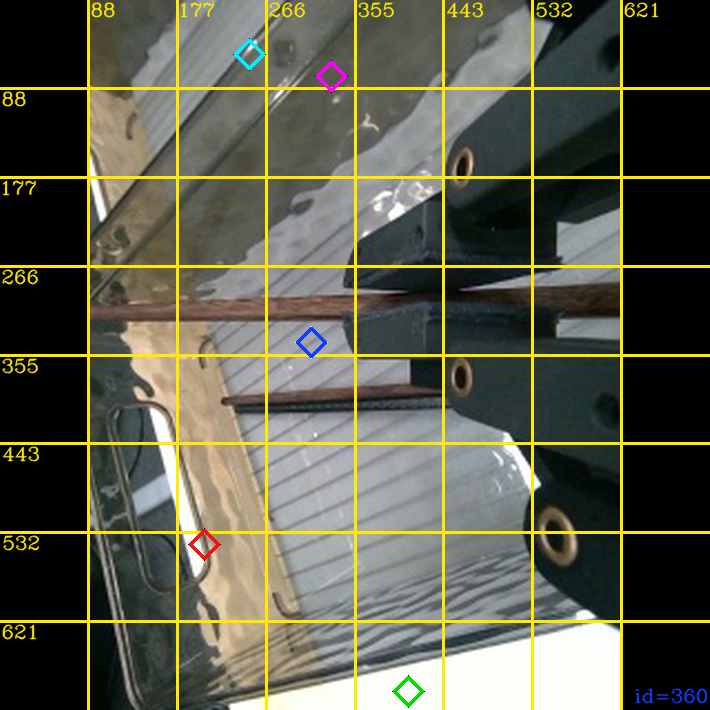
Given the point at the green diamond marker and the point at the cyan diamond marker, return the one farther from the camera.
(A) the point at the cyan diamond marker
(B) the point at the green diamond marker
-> (B) the point at the green diamond marker
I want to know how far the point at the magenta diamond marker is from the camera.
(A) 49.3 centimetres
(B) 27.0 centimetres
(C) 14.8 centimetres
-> (C) 14.8 centimetres
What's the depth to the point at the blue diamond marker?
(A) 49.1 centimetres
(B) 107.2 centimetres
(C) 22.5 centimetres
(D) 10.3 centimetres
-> (C) 22.5 centimetres
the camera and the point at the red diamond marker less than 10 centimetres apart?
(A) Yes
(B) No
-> (B) No
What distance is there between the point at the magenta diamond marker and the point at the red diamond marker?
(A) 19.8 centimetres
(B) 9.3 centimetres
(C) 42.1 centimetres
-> (A) 19.8 centimetres
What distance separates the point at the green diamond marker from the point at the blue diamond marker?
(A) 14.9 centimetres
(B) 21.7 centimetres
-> (A) 14.9 centimetres
